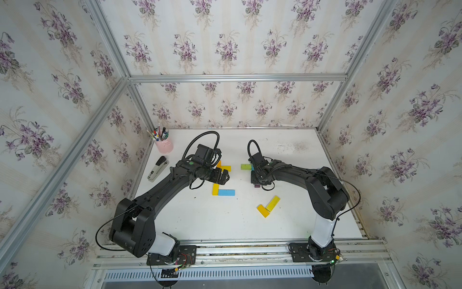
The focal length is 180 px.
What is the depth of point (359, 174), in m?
0.931
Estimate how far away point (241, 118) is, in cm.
122.8
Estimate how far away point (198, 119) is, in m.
1.223
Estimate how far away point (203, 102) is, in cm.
113.1
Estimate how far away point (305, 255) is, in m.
0.744
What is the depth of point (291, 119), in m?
1.254
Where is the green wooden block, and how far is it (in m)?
(243, 166), 1.022 m
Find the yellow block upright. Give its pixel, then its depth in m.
(228, 168), 1.039 m
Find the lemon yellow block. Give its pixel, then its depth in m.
(272, 205), 0.883 m
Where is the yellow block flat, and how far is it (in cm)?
(215, 187), 95.8 cm
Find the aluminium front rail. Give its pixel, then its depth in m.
(360, 254), 0.758 m
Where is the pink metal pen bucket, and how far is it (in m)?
(166, 146), 1.048 m
